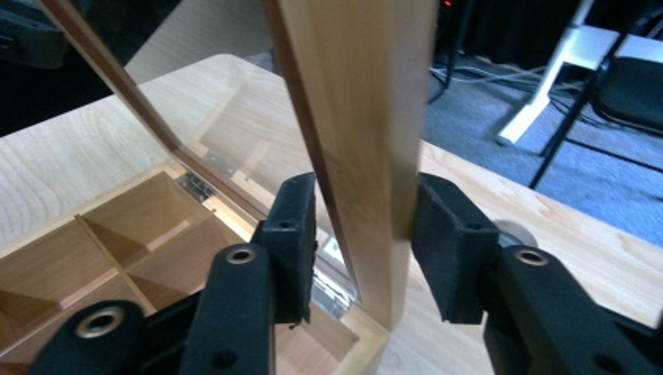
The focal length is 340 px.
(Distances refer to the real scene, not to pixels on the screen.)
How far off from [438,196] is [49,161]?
47.6 centimetres

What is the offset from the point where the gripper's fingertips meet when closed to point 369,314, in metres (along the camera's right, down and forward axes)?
(0.013, 0.065, 0.079)

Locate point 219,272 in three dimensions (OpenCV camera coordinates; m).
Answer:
(-0.021, 0.016, 0.064)

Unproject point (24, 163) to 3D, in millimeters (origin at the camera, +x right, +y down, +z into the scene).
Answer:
(-359, -28, 395)

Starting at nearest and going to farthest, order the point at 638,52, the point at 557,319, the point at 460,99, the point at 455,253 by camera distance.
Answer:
the point at 557,319
the point at 455,253
the point at 638,52
the point at 460,99

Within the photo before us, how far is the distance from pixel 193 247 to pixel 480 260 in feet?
0.734

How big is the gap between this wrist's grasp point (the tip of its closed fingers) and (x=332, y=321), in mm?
113

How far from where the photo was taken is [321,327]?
22.1 cm

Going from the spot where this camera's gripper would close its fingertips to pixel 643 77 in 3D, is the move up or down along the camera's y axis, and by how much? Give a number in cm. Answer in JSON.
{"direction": "up", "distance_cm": 30.5}

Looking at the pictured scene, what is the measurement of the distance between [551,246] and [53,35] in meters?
0.410

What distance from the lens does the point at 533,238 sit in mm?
328

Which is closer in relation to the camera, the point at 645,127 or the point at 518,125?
the point at 645,127

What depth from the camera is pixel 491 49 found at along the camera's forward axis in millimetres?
1879

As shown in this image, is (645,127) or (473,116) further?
(473,116)

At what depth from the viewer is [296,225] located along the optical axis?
0.245 ft

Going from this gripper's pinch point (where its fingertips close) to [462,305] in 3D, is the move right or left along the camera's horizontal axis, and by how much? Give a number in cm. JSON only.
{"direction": "right", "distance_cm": 2.1}

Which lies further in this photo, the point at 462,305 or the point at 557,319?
the point at 462,305

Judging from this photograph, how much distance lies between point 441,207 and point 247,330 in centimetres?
5.2

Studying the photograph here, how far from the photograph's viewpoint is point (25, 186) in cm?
36.8

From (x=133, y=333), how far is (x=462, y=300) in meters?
0.066

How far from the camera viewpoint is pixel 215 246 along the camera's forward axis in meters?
0.268

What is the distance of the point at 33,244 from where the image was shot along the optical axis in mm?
229

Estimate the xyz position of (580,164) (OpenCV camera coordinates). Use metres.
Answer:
(0.980, -0.088, 1.322)

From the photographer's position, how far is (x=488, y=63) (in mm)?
1914

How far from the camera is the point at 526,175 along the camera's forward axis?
128.1 centimetres

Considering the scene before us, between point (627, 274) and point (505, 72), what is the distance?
71.48 inches

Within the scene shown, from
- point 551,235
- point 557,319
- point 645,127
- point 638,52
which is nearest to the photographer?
point 557,319
